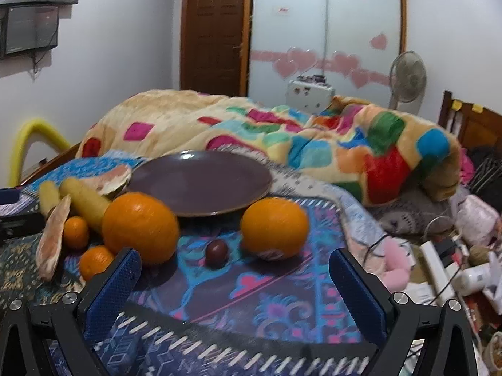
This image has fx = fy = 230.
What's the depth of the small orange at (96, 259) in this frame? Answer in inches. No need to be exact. I'd estimate 5in.
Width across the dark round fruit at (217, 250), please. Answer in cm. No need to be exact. Close to 2cm.
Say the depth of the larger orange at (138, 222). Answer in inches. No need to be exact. I'd say 6in.
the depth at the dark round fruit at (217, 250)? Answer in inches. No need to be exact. That's 7in.
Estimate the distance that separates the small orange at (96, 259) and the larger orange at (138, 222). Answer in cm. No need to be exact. Looks like 5cm.
